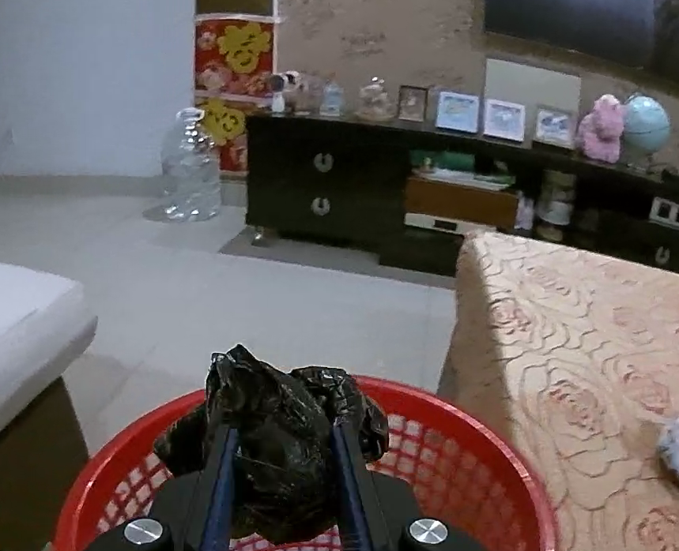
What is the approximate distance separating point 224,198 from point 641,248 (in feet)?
5.22

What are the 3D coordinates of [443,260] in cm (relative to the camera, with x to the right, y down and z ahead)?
(33.3, -5.0, 154.0)

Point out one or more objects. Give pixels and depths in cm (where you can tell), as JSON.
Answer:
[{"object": "crumpled black plastic bag", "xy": [281, 445], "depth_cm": 11.3}, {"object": "red mesh basket", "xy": [486, 477]}, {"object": "large empty water bottle", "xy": [190, 169]}, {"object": "peach rose-patterned cloth", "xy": [597, 366], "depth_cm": 41.8}, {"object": "dark TV cabinet", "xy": [366, 181], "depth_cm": 148.0}]

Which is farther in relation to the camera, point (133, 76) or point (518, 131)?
point (133, 76)

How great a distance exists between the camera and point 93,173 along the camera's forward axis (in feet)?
6.94

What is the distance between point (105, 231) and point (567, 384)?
172.7 cm

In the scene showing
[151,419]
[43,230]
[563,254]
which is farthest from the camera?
[43,230]

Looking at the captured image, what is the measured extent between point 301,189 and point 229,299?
429mm

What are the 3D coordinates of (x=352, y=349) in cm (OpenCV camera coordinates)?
(3.1, 17.3, 114.5)

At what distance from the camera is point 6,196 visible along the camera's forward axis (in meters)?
2.12

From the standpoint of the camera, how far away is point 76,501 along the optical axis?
0.17 meters

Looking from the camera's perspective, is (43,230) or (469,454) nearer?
(469,454)

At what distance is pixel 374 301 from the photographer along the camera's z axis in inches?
53.57

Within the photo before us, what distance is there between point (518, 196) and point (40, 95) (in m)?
2.18

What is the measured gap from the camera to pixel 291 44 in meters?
1.74

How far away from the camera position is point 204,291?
1339mm

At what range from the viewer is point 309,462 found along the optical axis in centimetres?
11.0

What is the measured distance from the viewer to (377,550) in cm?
7.2
